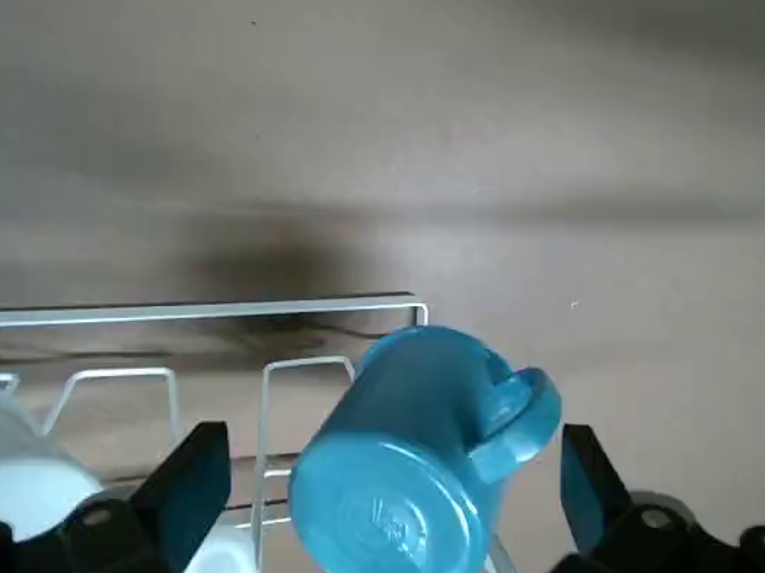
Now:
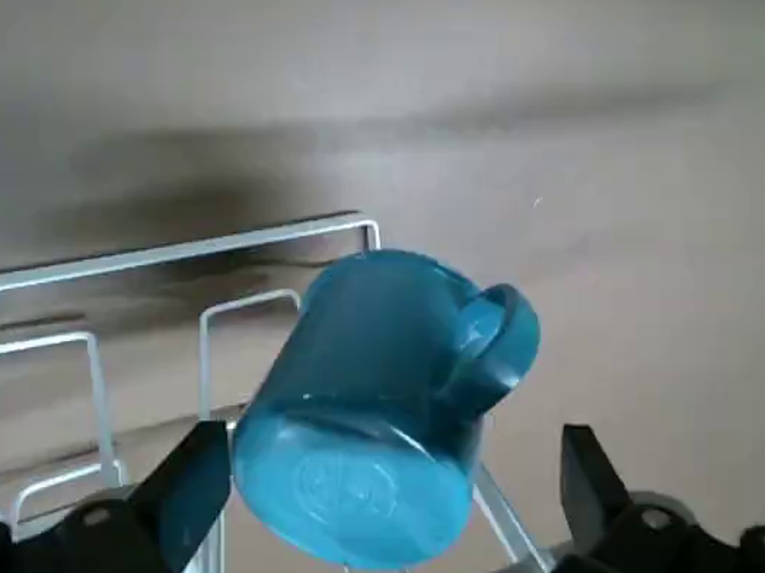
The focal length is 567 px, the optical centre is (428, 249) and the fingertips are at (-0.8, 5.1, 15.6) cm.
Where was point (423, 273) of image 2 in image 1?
[465, 350]
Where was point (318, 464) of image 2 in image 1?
[361, 502]
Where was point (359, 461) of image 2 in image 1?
[396, 502]
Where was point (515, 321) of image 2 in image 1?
[541, 400]
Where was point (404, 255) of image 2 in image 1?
[450, 333]
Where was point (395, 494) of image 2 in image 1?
[424, 534]
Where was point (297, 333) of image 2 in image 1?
[350, 392]
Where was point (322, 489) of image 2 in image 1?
[363, 524]
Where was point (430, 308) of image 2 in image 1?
[469, 380]
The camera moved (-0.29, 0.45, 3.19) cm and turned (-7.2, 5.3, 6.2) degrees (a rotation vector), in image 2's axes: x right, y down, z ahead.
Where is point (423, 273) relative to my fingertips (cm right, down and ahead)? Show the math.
In image 1: (465, 350)
Lens distortion: small
Corrected for the turn = (465, 350) rotated by (7.2, -5.3, -6.2) degrees = (419, 276)
Shift in x = 419 - 423 = -4 px, too small to triangulate
Depth ≈ 17.6 cm
Right of the camera = (x - centre x) * depth / focal length = (423 - 428) * 17.6 / 567 = -0.2 cm
Down from the camera = (y - centre y) * depth / focal length = (273 - 249) * 17.6 / 567 = 0.7 cm
From the fingertips = (right, down, depth) - fingertips = (-0.2, 0.7, 17.6) - (-0.8, 5.1, 15.6) = (0.6, -4.4, 2.0) cm
Is that point where the fingertips would close? no
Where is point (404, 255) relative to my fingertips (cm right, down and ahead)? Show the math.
In image 1: (450, 333)
Lens distortion: small, but there's too little parallax to triangulate reliably
Depth ≈ 18.4 cm
Right of the camera = (x - centre x) * depth / focal length = (404 - 428) * 18.4 / 567 = -0.8 cm
Down from the camera = (y - centre y) * depth / focal length = (255 - 249) * 18.4 / 567 = 0.2 cm
From the fingertips = (right, down, depth) - fingertips = (-0.8, 0.2, 18.4) - (-0.8, 5.1, 15.6) = (0.0, -4.9, 2.8) cm
Is that point where the fingertips would close? no
